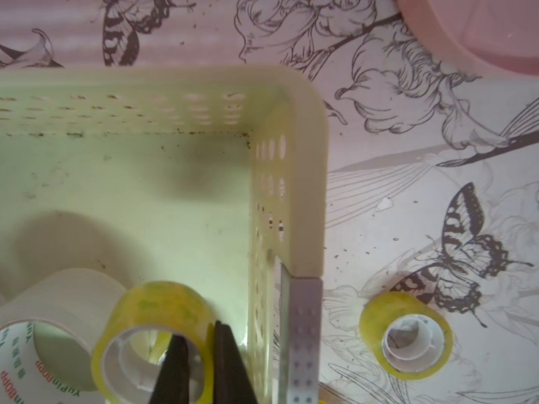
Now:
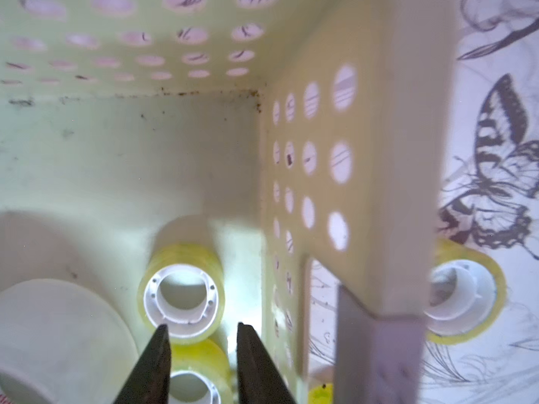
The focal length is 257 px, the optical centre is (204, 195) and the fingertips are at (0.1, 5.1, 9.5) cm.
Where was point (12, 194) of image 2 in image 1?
[62, 200]
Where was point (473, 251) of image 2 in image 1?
[431, 310]
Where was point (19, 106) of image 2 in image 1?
[73, 137]
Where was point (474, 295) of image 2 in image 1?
[429, 345]
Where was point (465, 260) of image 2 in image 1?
[424, 316]
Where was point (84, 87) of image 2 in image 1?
[122, 126]
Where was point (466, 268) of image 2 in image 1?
[425, 322]
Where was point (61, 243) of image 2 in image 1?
[95, 238]
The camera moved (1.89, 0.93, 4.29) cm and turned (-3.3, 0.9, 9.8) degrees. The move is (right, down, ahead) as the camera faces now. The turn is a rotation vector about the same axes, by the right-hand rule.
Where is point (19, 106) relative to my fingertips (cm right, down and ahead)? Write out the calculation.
In image 1: (73, 137)
Lens distortion: small
Without the rotation = (73, 137) rotated by (3.3, -0.9, -9.8) degrees = (57, 145)
Disparity in y = 145 - 106 = 39 px
Pixels from centre = 145 - 195 = -50 px
Depth = (focal length · move down - pixels from centre · move ahead) / disparity = (257 · 0.93 - (-50) · 4.29) / 39 = (239.01 - (-214.5)) / 39 = 453.51 / 39 = 11.6 cm
Right of the camera ≈ -8.4 cm
Down from the camera ≈ -3.8 cm
From the fingertips = (right, down, depth) - fingertips = (-8.4, -3.8, 11.6) - (0.1, 5.1, 9.5) = (-8.5, -8.9, 2.1) cm
Between the fingers? no
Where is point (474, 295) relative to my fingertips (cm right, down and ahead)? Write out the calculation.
In image 1: (429, 345)
Lens distortion: small
Without the rotation = (429, 345) rotated by (3.3, -0.9, -9.8) degrees = (436, 286)
Disparity in x = 436 - 474 = -38 px
Pixels from centre = 436 - 204 = 232 px
Depth = (focal length · move right - pixels from centre · move ahead) / disparity = (257 · 1.89 - 232 · 4.29) / (-38) = (485.73 - 995.28) / (-38) = -509.55 / (-38) = 13.4 cm
Right of the camera ≈ 14.1 cm
Down from the camera ≈ 4.9 cm
From the fingertips = (right, down, depth) - fingertips = (14.1, 4.9, 13.4) - (0.1, 5.1, 9.5) = (14.0, -0.2, 3.9) cm
Between the fingers? no
